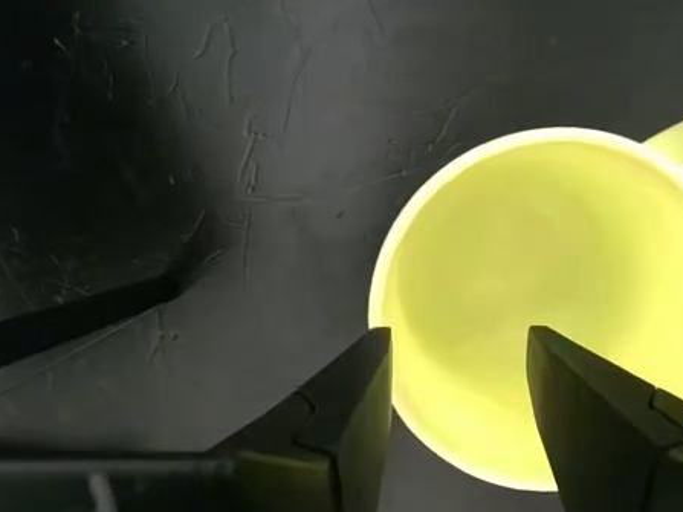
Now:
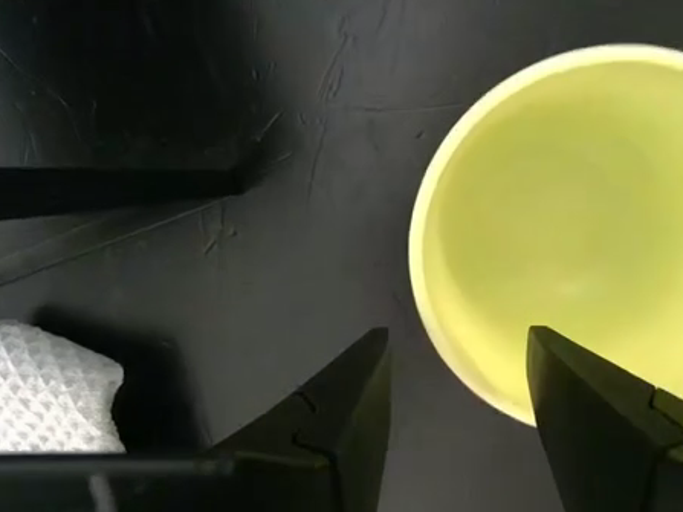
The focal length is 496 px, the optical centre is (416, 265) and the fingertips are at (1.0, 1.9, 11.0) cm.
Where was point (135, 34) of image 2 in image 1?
[50, 159]
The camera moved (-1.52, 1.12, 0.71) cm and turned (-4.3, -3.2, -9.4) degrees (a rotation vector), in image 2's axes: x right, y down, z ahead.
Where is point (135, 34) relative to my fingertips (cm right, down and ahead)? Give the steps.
Match in image 1: (50, 159)
Lens distortion: small
With the camera's turn undone = (50, 159) rotated by (4.3, 3.2, 9.4) degrees = (108, 69)
Disparity in y = 69 − 34 = 35 px
Pixels from centre = 69 − 265 = -196 px
Depth = (focal length × move down − pixels from centre × move ahead) / disparity = (496 × 1.12 − (-196) × 0.71) / 35 = (555.52 − (-139.16)) / 35 = 694.68 / 35 = 19.8 cm
Right of the camera ≈ -11.3 cm
Down from the camera ≈ -9.4 cm
Offset = (right, down, depth) − fingertips = (-11.3, -9.4, 19.8) − (1.0, 1.9, 11.0) = (-12.3, -11.3, 8.8) cm
If I closed now, would that point be between the fingertips? no
